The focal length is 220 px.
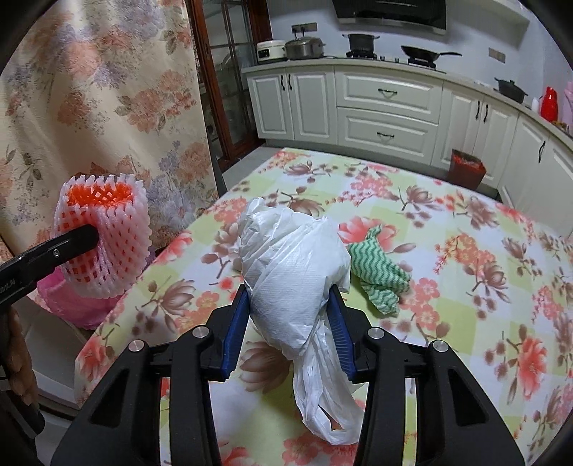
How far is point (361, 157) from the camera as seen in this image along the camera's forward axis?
157.9cm

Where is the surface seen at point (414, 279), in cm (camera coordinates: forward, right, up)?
(21.2, 14.0, -4.7)

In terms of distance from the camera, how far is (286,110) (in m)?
1.590

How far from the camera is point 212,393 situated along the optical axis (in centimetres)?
15.8

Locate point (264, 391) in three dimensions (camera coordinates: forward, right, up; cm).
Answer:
(15.8, -2.1, -13.5)

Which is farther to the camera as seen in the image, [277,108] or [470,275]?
[277,108]

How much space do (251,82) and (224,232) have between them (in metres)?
1.787

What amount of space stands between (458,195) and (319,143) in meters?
1.546

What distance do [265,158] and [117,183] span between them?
184.9 cm

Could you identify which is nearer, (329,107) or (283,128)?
(329,107)

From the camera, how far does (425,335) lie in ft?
0.548

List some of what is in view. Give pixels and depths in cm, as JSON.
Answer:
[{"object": "crumpled white plastic bag", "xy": [290, 265], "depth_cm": 10.2}, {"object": "small red bin", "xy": [465, 172], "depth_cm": 100.0}, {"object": "flowered tablecloth", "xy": [465, 286], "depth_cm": 19.0}, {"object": "green zigzag cloth", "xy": [376, 272], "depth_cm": 19.5}]

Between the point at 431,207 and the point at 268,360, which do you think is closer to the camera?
the point at 268,360

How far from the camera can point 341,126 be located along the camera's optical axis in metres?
1.478

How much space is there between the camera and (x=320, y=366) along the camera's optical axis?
100 millimetres

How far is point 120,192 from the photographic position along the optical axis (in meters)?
0.119

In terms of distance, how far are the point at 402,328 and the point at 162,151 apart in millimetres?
610

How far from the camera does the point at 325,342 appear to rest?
4.06 inches
